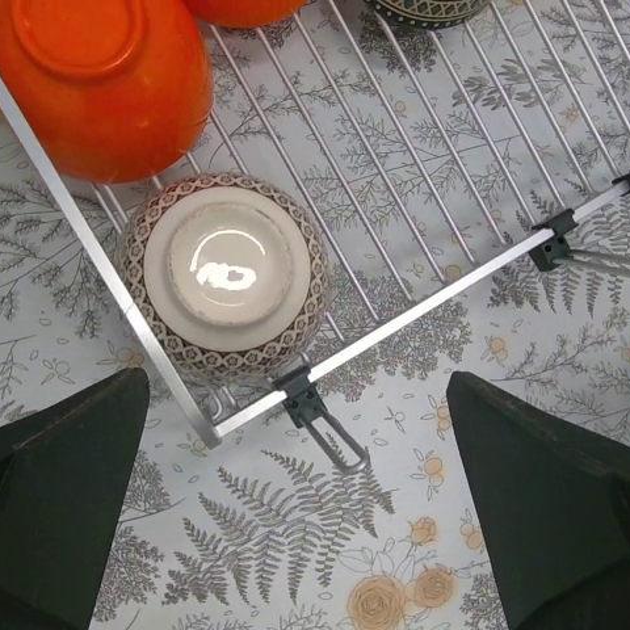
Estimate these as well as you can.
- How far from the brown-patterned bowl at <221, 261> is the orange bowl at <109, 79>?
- 9.4 cm
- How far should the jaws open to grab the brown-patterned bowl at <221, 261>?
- 9.2 cm
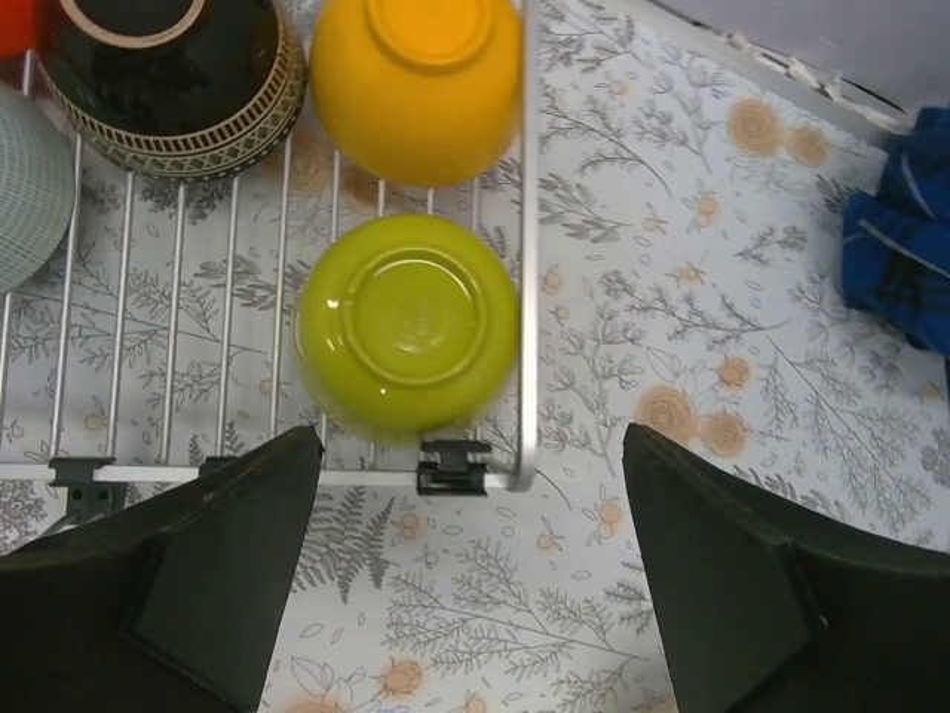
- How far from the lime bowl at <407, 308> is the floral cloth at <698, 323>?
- 20.8 cm
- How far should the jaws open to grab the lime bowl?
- 9.3 cm
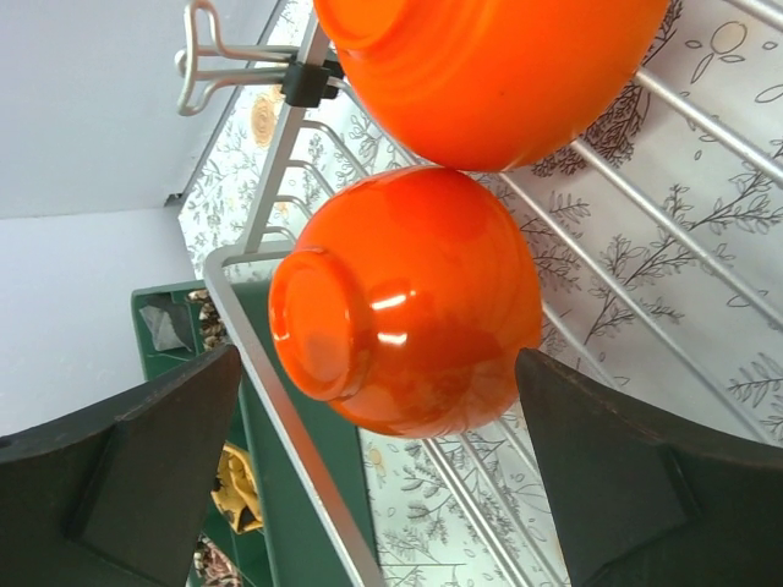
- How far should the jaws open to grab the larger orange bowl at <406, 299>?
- 9.6 cm
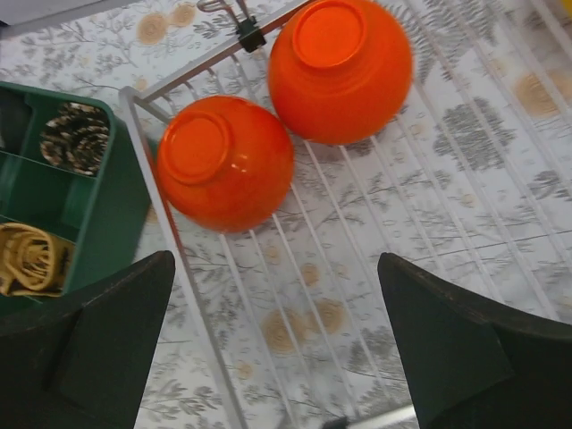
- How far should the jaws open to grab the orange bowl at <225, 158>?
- 9.6 cm
